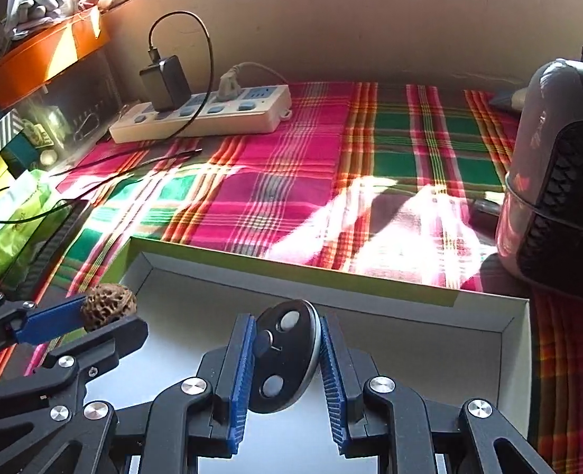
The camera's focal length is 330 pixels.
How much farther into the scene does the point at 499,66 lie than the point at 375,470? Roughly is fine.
8 inches
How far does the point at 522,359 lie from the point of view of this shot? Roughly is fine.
4 inches
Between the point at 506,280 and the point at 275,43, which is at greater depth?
the point at 275,43
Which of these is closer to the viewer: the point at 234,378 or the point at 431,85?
the point at 234,378
